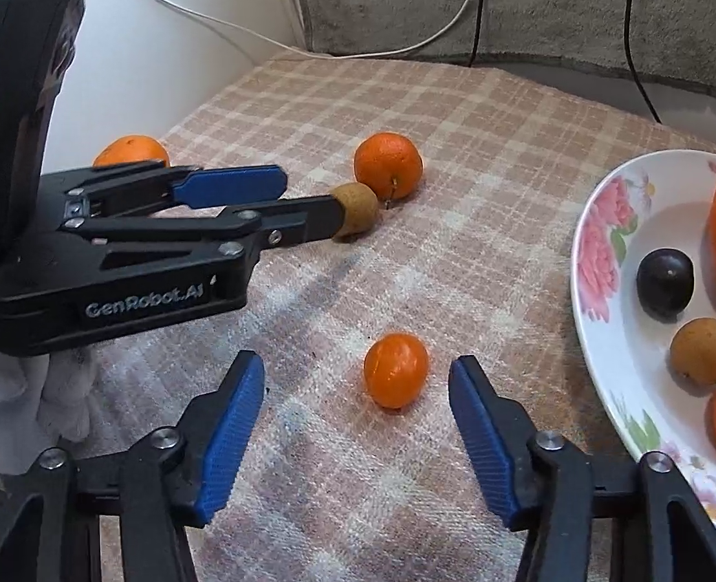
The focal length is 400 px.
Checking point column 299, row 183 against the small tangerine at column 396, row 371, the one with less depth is the small tangerine at column 396, row 371.
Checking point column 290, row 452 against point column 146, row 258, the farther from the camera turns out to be point column 290, row 452.
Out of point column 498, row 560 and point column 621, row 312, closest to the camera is point column 498, row 560.
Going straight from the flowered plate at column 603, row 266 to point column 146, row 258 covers 15.5 cm.
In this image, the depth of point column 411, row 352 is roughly 13.9 cm.
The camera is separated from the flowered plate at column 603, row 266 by 13.0 cm.
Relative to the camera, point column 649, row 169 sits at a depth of 14.4 cm.
